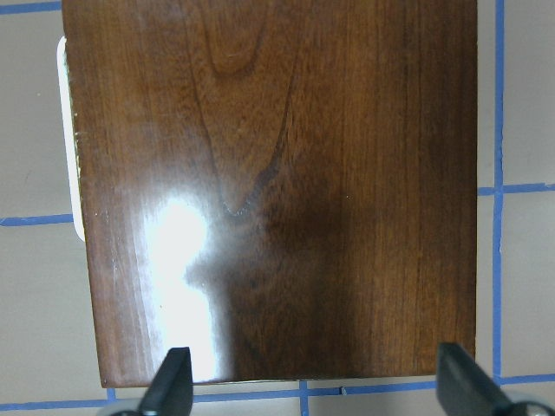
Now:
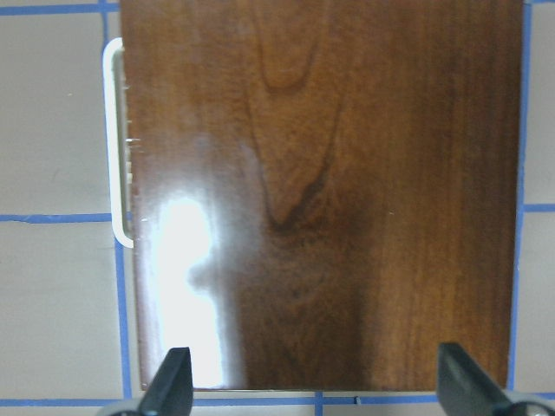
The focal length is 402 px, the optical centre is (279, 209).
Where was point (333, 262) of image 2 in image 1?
[291, 249]
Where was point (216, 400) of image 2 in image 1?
[200, 396]
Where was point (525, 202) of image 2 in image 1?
[504, 183]
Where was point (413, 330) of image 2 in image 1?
[376, 315]
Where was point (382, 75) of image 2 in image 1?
[332, 56]
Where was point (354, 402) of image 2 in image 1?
[339, 393]
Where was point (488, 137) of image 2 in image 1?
[443, 114]
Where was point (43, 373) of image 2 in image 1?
[26, 376]
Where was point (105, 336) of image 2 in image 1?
[86, 336]
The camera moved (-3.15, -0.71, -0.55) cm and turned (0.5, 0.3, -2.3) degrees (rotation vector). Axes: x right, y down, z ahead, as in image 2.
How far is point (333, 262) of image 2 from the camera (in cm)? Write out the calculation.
Same point in image 1: (291, 249)
Lens distortion: small
With the camera's turn undone = (291, 249) rotated by (-0.5, -0.3, 2.3) degrees = (287, 253)
Disparity in x = 287 − 333 = -46 px
Pixels from centre = 287 − 279 = 8 px
Depth = (focal length × move right − pixels from centre × move ahead) / disparity = (402 × (-3.15) − 8 × (-0.55)) / (-46) = (-1266.3 − (-4.4)) / (-46) = -1261.9 / (-46) = 27.4 cm
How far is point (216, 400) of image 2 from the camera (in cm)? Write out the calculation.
Same point in image 1: (200, 396)
Lens distortion: small
With the camera's turn undone = (200, 396) rotated by (-0.5, -0.3, 2.3) degrees = (190, 397)
Disparity in x = 190 − 216 = -26 px
Pixels from centre = 190 − 279 = -89 px
Depth = (focal length × move right − pixels from centre × move ahead) / disparity = (402 × (-3.15) − (-89) × (-0.55)) / (-26) = (-1266.3 − 48.95) / (-26) = -1315.25 / (-26) = 50.6 cm
